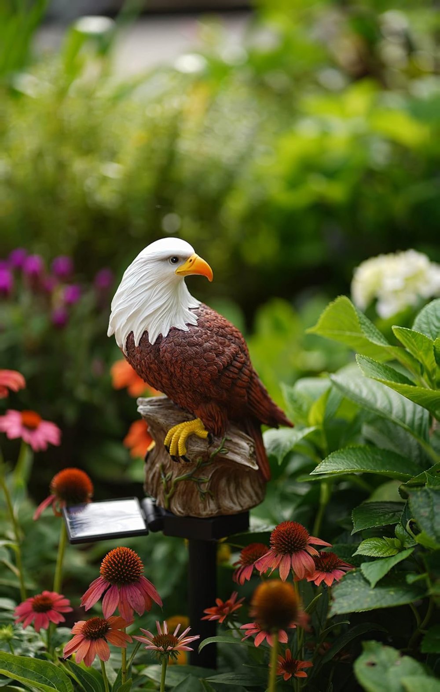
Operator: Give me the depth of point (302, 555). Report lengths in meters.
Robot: Maybe 0.672 meters.
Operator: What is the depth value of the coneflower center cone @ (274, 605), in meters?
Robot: Approximately 0.601 meters.
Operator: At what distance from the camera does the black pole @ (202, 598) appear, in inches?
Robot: Its depth is about 30.6 inches.
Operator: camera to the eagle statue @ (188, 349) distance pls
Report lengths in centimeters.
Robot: Roughly 71.9 centimeters from the viewpoint.
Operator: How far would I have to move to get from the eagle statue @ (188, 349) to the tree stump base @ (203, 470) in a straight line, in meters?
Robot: About 0.091 meters, straight-line.
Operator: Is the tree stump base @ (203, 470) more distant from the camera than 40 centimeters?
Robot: yes
